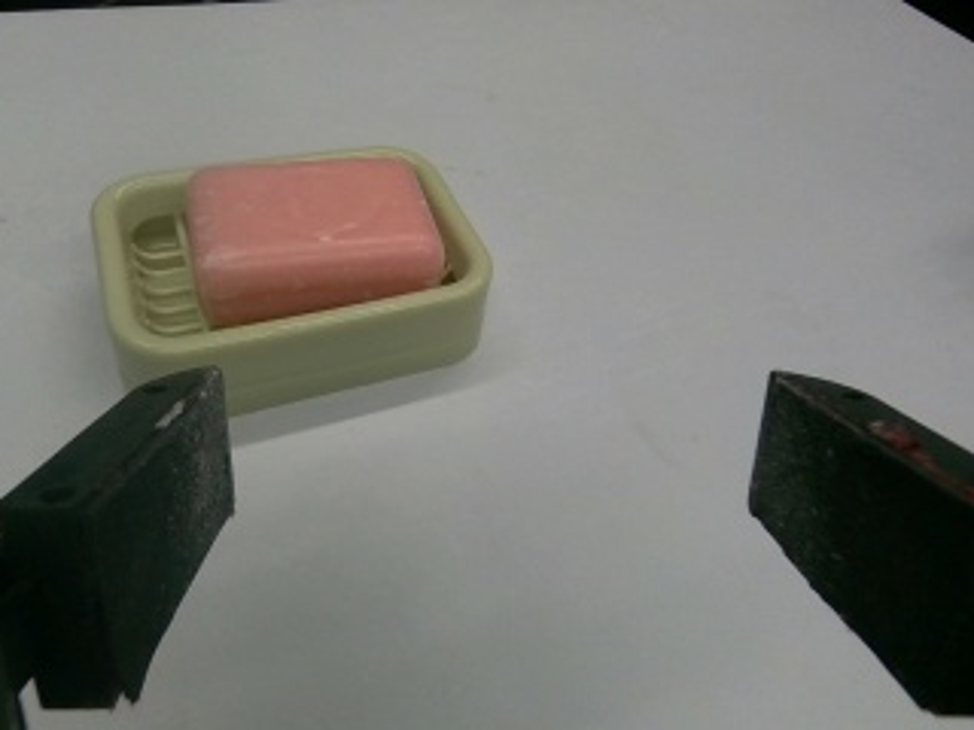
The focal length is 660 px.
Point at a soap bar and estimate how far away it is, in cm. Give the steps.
Location: (311, 235)
Edges: (194, 252), (431, 210)
Size in pixels = √((431 − 194)² + (252 − 210)²) = 241 px
Real size ≈ 7.5 cm
Depth = focal length × real size / size in pixels = 660 × 7.5 / 241 = 20.5 cm
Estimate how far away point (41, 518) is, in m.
0.063
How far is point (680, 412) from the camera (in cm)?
23.5
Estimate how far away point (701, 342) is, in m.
0.259
